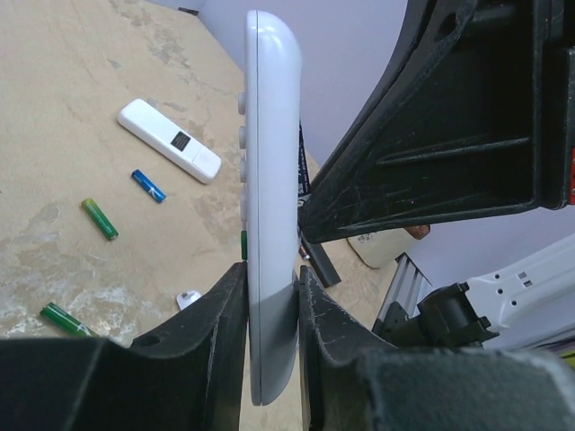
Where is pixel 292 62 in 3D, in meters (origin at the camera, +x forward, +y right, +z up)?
(0.106, 0.000, 0.048)

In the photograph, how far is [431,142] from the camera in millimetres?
121

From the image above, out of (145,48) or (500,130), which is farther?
(145,48)

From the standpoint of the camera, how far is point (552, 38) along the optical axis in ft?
0.337

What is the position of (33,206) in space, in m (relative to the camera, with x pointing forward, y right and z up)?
(0.289, -0.217, 0.010)

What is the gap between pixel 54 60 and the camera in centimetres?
40.0

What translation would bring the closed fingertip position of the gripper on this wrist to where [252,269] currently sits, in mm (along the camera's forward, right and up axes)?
(-29, -6, 7)

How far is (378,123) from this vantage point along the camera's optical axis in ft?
0.383

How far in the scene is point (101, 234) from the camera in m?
0.317

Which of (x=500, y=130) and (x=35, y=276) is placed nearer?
(x=500, y=130)

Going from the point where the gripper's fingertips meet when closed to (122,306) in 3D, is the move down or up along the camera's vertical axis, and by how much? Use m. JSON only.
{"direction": "down", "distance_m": 0.050}

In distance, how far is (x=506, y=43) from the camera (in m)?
0.110

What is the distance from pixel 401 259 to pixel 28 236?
0.669 metres

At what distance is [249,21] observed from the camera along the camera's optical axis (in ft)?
0.337

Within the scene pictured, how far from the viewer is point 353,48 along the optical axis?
0.697 m

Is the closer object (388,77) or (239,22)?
(388,77)

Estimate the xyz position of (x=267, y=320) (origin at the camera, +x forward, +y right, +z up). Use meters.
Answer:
(0.124, -0.009, -0.036)

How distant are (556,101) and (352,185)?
0.216ft

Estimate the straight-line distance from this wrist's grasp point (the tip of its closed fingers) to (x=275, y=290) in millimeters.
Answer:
27

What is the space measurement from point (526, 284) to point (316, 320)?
41.5cm

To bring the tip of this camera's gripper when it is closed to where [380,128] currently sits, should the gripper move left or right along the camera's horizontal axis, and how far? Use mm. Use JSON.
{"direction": "right", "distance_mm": 37}

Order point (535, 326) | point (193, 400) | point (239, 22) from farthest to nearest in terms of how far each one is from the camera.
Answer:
point (239, 22), point (535, 326), point (193, 400)

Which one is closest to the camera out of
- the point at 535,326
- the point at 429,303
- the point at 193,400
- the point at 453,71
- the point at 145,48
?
the point at 193,400

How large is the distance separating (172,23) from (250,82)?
69.3cm

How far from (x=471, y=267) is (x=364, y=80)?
447 millimetres

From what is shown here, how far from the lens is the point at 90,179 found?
342mm

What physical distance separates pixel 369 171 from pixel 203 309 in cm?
7.1
